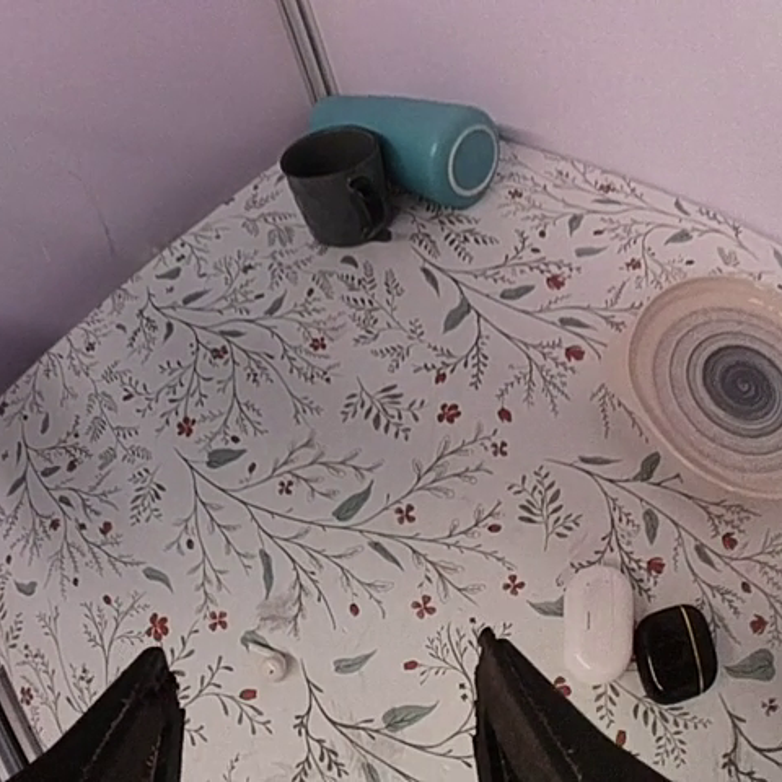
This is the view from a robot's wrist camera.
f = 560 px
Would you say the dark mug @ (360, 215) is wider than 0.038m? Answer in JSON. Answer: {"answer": true}
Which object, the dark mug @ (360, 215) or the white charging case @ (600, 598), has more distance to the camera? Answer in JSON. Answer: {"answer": "dark mug"}
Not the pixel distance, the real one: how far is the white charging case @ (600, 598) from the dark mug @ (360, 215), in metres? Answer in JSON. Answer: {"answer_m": 0.363}
